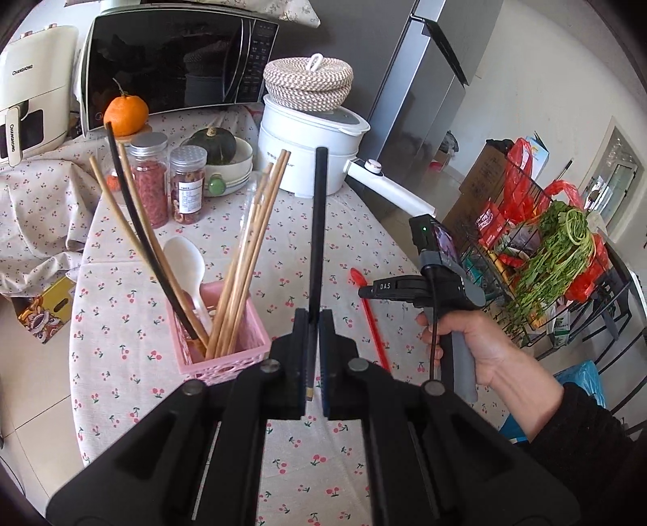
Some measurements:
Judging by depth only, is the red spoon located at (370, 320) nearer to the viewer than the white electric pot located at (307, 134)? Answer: Yes
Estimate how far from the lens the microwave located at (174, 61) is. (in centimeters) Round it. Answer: 33cm
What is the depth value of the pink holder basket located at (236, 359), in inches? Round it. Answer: 7in
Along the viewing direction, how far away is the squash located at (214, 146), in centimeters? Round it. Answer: 40cm
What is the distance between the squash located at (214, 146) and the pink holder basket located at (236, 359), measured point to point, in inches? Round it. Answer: 15in
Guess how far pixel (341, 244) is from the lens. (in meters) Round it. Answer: 0.46m
